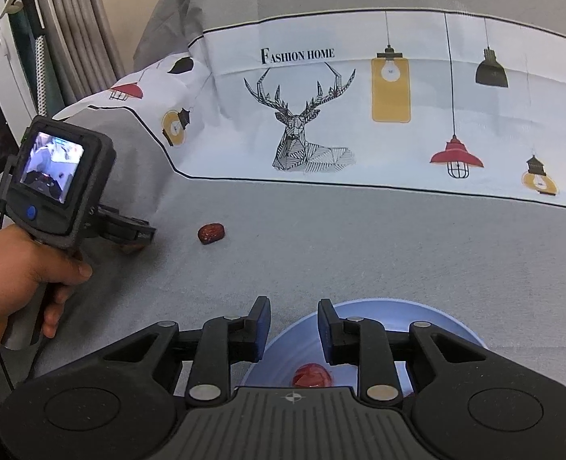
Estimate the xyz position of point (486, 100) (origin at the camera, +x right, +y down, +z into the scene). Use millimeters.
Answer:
(305, -199, 348)

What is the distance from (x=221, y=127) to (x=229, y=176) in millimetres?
138

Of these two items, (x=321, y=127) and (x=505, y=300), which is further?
(x=321, y=127)

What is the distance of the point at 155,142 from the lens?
41.9cm

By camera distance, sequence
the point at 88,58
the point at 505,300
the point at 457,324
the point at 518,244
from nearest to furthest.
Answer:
1. the point at 457,324
2. the point at 505,300
3. the point at 518,244
4. the point at 88,58

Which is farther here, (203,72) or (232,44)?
(203,72)

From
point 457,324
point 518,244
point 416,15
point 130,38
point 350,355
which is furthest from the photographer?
point 130,38

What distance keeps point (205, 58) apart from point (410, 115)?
1.270 ft

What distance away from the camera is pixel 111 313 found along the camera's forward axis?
0.980 feet

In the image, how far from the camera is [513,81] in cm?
32.0

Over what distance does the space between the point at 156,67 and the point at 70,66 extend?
354 mm

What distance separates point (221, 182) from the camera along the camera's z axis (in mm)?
449

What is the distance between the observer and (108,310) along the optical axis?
30.2cm

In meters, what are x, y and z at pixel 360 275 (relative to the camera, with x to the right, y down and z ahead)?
(0.075, 0.044, 0.284)

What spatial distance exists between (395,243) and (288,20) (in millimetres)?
403

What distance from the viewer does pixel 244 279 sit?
1.007 ft

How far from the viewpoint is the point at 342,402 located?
54mm

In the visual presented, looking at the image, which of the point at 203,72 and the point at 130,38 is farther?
the point at 130,38

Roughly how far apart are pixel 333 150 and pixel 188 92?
10.86 inches

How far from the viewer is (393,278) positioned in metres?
0.272

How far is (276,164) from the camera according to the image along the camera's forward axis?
0.453m

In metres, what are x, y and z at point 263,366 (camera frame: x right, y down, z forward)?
(-0.015, 0.104, 0.213)

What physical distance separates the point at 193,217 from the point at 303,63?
1.012 ft
